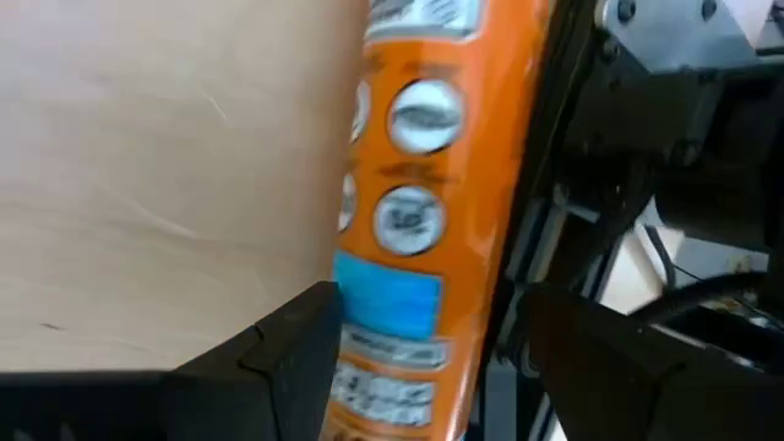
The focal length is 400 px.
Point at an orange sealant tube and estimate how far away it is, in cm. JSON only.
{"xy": [453, 49], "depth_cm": 8.9}
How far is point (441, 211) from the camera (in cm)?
9.5
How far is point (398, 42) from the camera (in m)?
0.092
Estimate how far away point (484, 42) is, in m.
0.089
